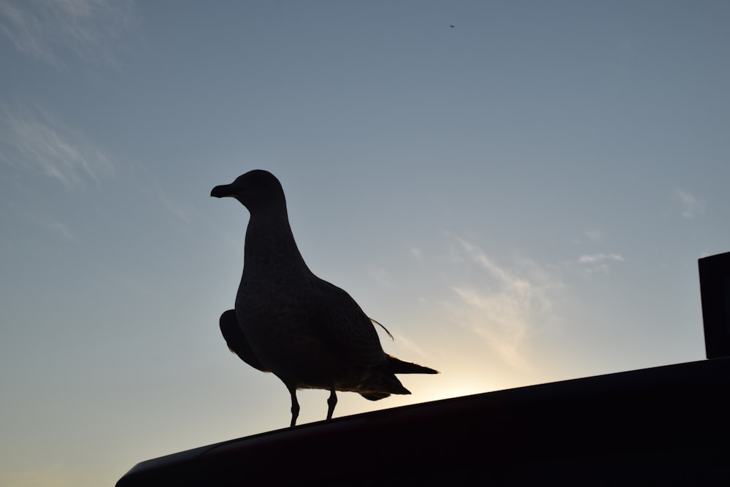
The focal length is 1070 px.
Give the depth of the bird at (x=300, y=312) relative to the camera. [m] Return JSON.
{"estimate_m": 1.69}

